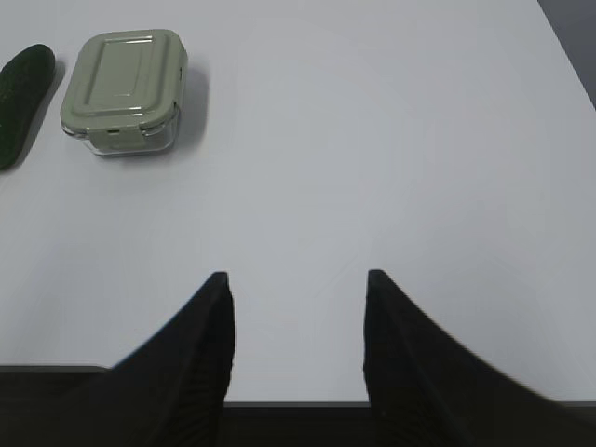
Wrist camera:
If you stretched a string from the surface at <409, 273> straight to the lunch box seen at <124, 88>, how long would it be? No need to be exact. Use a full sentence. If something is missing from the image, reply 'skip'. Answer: The lunch box seen at <124, 88> lies at a distance from the surface at <409, 273> of about 30 cm.
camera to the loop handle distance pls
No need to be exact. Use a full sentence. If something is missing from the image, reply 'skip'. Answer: skip
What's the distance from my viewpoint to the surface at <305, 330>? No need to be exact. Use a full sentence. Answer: From the viewpoint of this photo, the surface at <305, 330> is 35 cm away.
